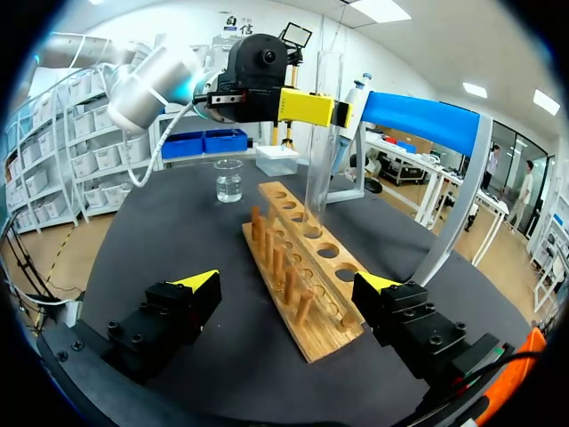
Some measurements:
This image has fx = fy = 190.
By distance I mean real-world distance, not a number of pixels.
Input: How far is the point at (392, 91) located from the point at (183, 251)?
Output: ~4.114 m
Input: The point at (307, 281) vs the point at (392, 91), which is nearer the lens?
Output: The point at (307, 281)
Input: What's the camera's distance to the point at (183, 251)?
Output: ~0.262 m
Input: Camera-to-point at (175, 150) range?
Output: ~1.431 m
